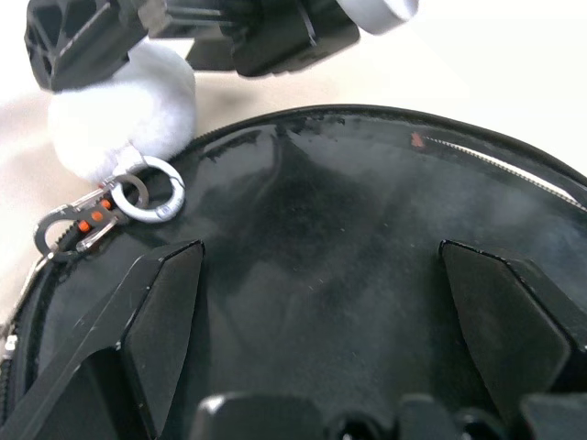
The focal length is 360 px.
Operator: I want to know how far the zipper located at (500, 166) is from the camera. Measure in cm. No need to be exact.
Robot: 12
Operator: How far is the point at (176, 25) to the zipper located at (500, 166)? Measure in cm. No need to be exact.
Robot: 11
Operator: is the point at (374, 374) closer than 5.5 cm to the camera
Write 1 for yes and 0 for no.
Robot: 0
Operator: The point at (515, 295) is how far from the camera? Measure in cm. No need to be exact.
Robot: 7
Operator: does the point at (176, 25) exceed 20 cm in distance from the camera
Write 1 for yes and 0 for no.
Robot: 0
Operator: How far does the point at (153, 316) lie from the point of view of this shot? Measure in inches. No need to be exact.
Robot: 3
